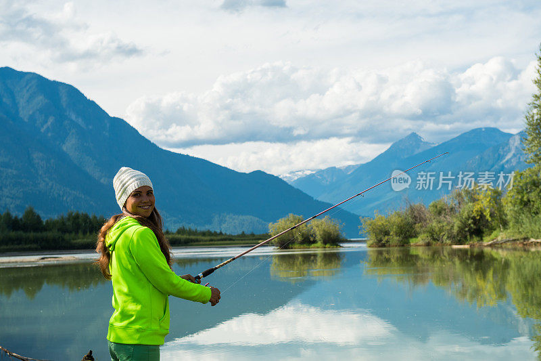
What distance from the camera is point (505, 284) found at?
522 inches

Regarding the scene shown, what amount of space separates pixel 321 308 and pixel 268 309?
112 centimetres

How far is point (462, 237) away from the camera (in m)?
42.1

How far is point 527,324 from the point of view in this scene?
8531 millimetres

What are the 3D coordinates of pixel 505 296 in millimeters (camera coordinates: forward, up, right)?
(11344, -2404, 4857)

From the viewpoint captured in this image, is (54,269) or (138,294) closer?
(138,294)

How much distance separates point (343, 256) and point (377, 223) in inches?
578

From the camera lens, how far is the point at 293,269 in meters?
21.5

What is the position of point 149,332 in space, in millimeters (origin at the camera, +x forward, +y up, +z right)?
(3195, -886, -707)

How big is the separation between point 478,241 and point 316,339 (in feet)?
115

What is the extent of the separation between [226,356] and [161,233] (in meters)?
4.54

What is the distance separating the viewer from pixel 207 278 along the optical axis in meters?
17.8

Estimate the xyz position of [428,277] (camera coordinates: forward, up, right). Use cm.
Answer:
(1583, -279, 455)

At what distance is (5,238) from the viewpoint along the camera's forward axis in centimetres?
6606

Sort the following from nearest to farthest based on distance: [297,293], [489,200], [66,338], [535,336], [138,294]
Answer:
[138,294]
[535,336]
[66,338]
[297,293]
[489,200]

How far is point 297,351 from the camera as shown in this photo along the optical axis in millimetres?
7617

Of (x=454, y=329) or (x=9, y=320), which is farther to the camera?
(x=9, y=320)

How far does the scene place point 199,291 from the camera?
338 centimetres

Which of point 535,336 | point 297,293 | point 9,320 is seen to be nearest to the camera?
point 535,336

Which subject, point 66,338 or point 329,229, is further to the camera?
point 329,229

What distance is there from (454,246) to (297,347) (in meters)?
34.0

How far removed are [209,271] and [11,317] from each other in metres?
8.94

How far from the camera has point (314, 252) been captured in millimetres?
38375
